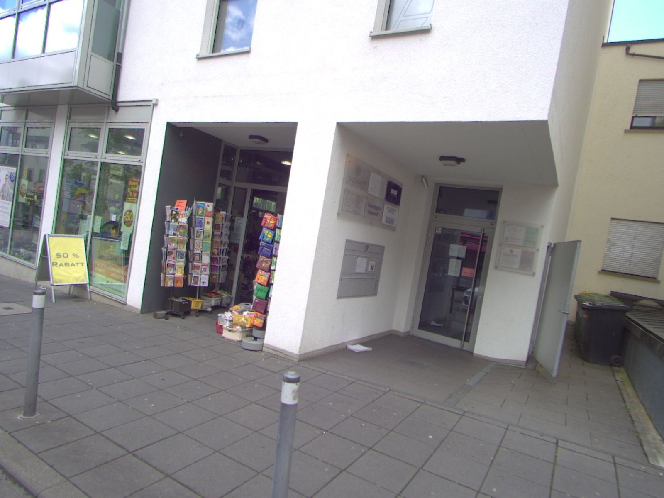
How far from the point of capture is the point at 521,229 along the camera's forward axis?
22.1 feet

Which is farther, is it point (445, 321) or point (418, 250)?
point (445, 321)

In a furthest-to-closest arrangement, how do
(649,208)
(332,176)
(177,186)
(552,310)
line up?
1. (649,208)
2. (177,186)
3. (552,310)
4. (332,176)

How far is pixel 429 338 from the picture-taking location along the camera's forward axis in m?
7.70

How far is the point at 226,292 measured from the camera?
794cm

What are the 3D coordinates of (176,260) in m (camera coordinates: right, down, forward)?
(-2.54, 0.18, 6.65)

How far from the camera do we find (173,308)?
6.76m

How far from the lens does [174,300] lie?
6840 mm

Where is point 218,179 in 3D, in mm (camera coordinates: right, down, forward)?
(-2157, -1266, 7799)

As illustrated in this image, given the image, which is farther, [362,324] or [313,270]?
[362,324]

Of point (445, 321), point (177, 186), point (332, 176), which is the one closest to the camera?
point (332, 176)

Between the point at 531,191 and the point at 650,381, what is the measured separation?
3.07 metres

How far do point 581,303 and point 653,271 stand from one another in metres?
5.92

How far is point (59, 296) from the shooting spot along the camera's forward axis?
759cm

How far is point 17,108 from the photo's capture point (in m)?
9.50

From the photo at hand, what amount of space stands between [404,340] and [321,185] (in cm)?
355

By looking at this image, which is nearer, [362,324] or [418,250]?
[362,324]

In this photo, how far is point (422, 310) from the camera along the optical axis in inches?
307

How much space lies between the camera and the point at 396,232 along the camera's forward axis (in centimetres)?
711

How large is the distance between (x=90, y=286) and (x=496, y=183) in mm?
7534

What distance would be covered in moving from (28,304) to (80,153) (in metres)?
2.98

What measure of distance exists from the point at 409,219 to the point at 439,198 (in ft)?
2.57

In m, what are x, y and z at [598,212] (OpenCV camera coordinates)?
(7.92, -1.04, 12.26)
